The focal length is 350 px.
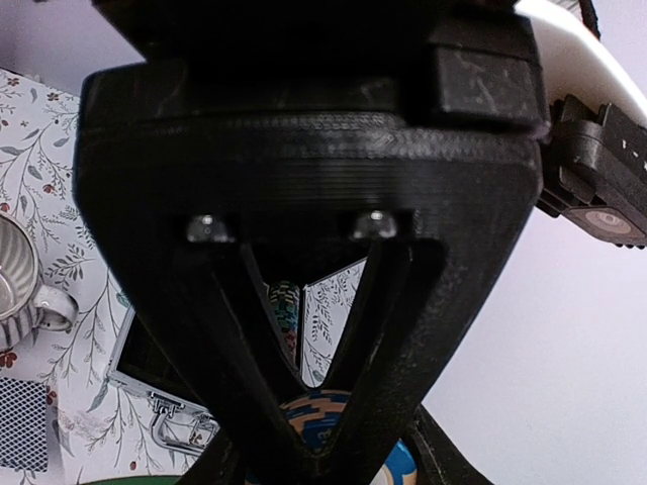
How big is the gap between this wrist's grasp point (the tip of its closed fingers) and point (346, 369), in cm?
2.3

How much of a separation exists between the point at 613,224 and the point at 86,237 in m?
0.389

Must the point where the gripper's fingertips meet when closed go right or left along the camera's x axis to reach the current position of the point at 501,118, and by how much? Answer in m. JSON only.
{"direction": "right", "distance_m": 0.019}

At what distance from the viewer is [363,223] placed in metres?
0.040

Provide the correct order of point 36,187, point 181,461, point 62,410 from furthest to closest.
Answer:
point 36,187
point 181,461
point 62,410

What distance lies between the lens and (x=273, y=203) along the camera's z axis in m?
0.037

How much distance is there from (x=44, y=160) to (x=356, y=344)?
39.3 centimetres

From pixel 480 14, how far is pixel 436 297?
0.118 ft

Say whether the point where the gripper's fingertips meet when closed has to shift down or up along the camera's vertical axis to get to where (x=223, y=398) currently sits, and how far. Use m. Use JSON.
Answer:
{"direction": "up", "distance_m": 0.027}

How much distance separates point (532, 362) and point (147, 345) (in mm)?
509

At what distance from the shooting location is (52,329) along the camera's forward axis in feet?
0.710

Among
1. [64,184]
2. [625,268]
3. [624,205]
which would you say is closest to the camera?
[624,205]

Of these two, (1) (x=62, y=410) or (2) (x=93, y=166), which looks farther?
(1) (x=62, y=410)

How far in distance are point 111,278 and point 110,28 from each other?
0.343 m

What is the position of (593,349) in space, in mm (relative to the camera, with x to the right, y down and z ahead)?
(388, 157, 375)

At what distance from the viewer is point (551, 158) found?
0.216ft

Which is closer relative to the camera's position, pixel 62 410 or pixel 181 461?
pixel 62 410

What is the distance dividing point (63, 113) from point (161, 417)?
0.375 metres

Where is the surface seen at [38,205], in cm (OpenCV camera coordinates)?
(-28.6, -3.5, 26.1)

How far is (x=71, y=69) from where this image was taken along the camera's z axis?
0.364 metres

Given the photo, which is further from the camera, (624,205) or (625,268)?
(625,268)

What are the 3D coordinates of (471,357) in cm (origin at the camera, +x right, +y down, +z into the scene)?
(23.6, 18.8, 49.9)

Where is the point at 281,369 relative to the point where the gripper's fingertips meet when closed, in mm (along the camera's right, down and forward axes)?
(-12, -20, -13)

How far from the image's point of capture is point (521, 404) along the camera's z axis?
42.5 centimetres

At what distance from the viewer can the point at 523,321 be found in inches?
18.05

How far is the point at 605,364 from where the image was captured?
1.173 feet

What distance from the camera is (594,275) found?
398mm
